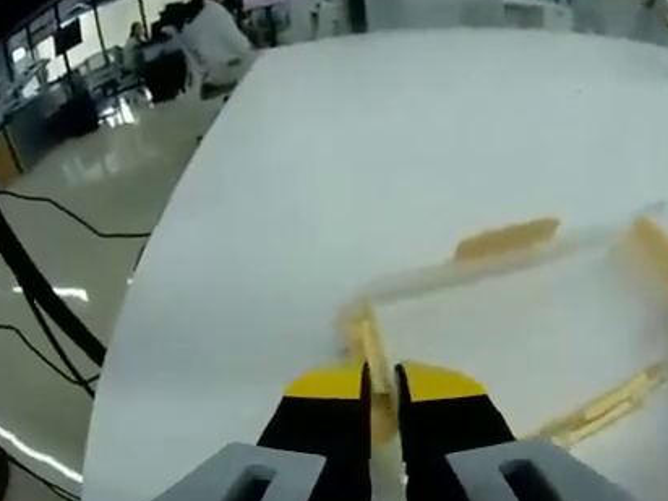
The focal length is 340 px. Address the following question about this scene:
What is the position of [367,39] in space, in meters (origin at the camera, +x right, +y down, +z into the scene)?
(0.074, -0.547, 0.779)

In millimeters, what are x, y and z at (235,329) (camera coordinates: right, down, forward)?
(-56, 45, 186)

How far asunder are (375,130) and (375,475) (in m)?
0.310

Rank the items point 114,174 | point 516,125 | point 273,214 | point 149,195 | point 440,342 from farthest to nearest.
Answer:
point 114,174
point 149,195
point 516,125
point 273,214
point 440,342

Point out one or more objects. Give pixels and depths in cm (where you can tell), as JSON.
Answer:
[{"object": "white table", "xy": [389, 151], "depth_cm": 30.3}, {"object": "clear plastic food container", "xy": [526, 323]}]

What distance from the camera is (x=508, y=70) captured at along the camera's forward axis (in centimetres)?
45.1

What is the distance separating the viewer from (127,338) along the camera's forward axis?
0.627 ft

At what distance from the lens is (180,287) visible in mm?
217

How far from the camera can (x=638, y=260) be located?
15.5cm

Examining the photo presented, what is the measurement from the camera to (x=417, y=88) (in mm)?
425

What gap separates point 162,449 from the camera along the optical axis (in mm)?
136

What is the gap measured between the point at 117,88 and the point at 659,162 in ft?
14.228

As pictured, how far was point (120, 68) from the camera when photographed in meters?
2.921

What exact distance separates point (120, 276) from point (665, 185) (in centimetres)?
186.7

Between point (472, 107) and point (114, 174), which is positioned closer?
point (472, 107)

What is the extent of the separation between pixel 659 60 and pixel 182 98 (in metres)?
3.824

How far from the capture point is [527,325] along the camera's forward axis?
0.150m

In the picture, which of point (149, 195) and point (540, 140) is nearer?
point (540, 140)
